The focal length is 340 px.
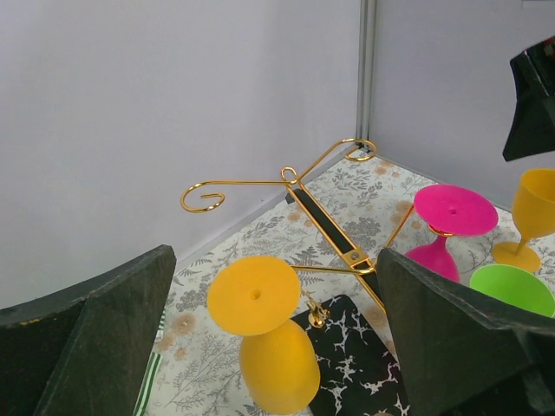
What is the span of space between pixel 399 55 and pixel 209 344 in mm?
722

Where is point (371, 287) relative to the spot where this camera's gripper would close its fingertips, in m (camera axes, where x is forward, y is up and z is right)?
(0.126, -0.042, 0.079)

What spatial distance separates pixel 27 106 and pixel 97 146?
9.8 centimetres

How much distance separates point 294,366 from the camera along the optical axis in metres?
0.312

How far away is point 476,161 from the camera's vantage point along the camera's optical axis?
75.7cm

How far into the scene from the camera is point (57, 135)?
17.70 inches

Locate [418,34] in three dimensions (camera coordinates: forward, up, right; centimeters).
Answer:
(70.1, 37.5, 29.1)

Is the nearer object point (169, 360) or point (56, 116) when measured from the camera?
point (56, 116)

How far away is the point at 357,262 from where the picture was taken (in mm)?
291

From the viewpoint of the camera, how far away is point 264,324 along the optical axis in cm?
24.7

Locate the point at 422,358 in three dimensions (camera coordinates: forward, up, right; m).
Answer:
(0.102, -0.044, 0.044)

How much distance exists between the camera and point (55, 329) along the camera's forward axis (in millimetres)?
72

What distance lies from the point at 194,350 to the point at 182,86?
1.407 ft

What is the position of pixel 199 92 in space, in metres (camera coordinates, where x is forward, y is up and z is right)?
(0.566, 0.203, -0.134)

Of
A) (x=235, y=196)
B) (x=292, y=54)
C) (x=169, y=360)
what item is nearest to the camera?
(x=169, y=360)

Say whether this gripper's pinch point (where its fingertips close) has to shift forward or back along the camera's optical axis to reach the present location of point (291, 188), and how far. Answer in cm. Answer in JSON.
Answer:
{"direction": "forward", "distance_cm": 24.1}

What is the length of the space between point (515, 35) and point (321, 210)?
0.532 metres

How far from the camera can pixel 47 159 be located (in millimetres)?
454

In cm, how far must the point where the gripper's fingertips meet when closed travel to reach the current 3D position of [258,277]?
13.6

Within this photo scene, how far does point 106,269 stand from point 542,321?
642 mm

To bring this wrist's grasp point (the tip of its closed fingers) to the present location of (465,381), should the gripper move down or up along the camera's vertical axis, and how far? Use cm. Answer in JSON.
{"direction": "down", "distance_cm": 2.2}

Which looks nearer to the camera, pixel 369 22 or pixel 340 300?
pixel 340 300

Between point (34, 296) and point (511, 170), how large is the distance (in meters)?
0.927

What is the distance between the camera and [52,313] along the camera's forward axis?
2.93 inches

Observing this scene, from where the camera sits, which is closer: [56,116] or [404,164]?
[56,116]

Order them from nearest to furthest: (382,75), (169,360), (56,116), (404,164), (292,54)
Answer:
(56,116)
(169,360)
(292,54)
(382,75)
(404,164)

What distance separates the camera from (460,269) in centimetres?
59.8
